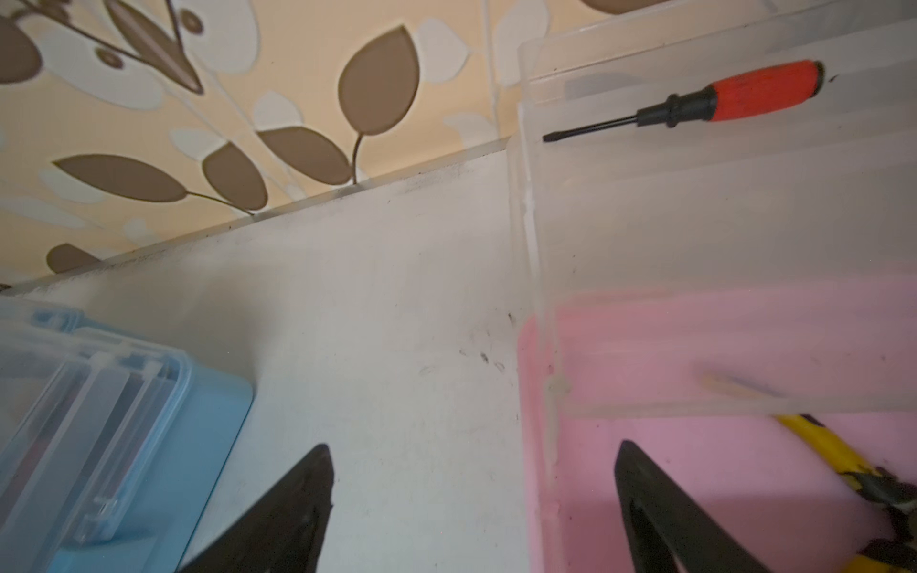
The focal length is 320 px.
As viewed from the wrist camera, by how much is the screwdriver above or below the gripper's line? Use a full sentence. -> In the gripper frame, the vertical correction needed to align with the screwdriver is 98mm up.
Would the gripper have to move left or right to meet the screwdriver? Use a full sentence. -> Relative to my fingers, the screwdriver is on my right.
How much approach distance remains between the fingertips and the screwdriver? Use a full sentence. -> The fingertips would draw even with the screwdriver after a forward move of 140mm.
